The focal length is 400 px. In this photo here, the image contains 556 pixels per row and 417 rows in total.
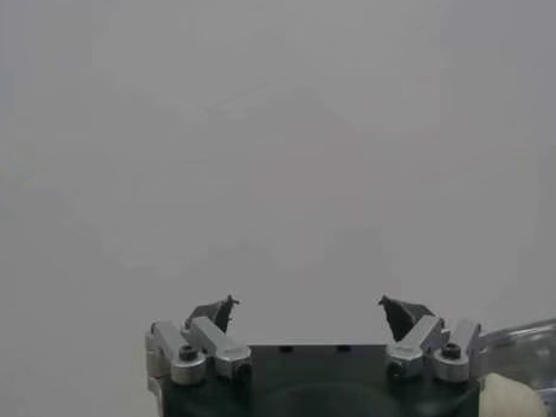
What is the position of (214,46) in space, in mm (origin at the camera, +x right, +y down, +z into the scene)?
(-85, -218, 540)

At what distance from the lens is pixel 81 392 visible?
0.565 m

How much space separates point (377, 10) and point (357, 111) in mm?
138

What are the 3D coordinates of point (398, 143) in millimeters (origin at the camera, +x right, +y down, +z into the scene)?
(166, -90, 546)

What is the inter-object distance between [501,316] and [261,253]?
1.175 ft

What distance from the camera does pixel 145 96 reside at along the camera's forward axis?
54.3 cm

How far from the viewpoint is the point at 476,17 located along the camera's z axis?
1.765 feet

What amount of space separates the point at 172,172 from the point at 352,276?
0.289 metres

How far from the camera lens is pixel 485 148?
54.7cm

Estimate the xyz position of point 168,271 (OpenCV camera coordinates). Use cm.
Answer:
(-15.1, 8.7, 55.5)

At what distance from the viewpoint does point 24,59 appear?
0.540 meters

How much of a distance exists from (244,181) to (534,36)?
45.5cm

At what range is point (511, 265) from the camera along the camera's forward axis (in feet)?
1.822

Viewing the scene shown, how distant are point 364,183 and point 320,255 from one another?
0.118m

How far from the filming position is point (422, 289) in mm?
559

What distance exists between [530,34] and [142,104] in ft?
1.796

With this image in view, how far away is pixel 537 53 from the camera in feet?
1.783

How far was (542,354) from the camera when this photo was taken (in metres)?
0.437
